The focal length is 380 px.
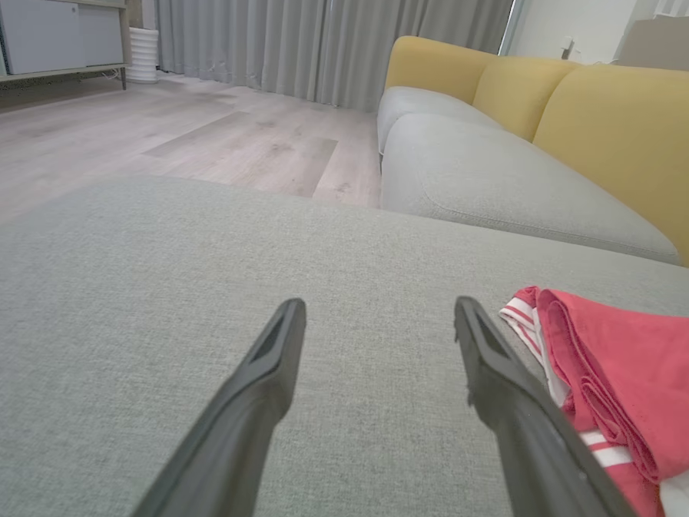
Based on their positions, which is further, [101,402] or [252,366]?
[101,402]

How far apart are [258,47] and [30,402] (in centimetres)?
394.9

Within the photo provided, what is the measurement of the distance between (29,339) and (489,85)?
8.715ft

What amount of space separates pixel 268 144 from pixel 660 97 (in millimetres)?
1723

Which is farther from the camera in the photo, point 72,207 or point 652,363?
point 72,207

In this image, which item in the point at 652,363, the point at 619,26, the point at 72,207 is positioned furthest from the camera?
the point at 619,26

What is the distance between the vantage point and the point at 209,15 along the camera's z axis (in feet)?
11.397

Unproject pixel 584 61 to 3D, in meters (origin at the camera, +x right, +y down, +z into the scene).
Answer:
(1.236, -1.026, 1.851)

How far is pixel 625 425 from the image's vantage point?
0.584 ft

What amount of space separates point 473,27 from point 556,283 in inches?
145.35

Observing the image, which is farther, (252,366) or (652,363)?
(652,363)

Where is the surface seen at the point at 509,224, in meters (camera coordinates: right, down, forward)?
(0.294, -0.061, 0.647)

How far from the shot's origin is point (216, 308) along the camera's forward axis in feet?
0.865

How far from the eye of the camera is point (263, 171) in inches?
66.10

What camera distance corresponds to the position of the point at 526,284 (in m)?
0.342

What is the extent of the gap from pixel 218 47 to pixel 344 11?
1.193 metres

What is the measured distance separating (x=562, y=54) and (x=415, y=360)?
8.375 ft

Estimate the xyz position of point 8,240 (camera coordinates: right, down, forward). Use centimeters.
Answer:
(-27.6, -1.4, 32.3)

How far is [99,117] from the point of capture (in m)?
2.015

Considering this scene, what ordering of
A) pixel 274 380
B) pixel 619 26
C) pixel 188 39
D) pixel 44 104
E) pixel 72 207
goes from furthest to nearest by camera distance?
pixel 188 39
pixel 44 104
pixel 619 26
pixel 72 207
pixel 274 380

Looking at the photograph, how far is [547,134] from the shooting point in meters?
1.457

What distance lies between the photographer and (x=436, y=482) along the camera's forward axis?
179 millimetres

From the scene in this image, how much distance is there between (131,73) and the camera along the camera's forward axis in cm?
291.3
